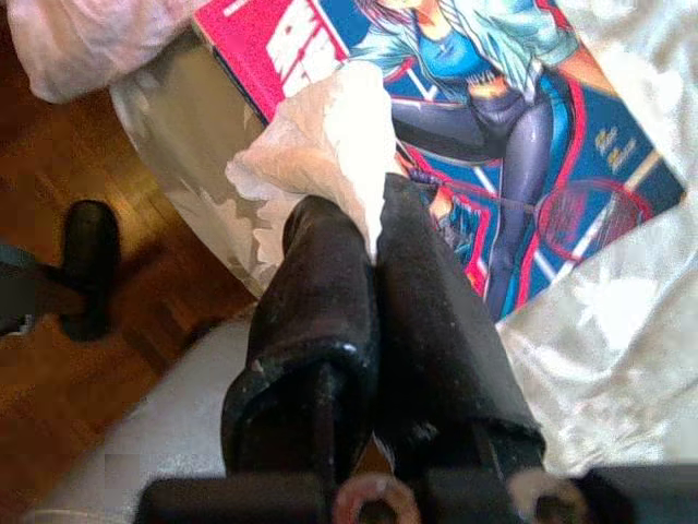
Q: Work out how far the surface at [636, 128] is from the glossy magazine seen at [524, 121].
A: Approx. 5.3cm
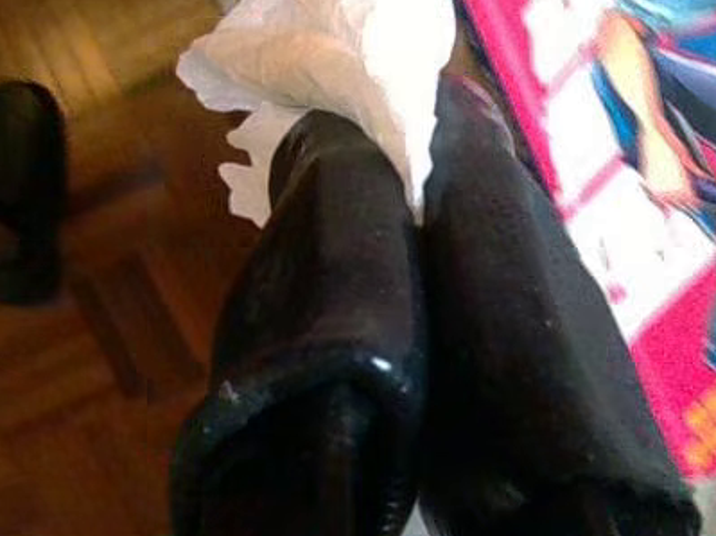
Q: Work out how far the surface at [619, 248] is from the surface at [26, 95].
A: Approx. 59.3cm
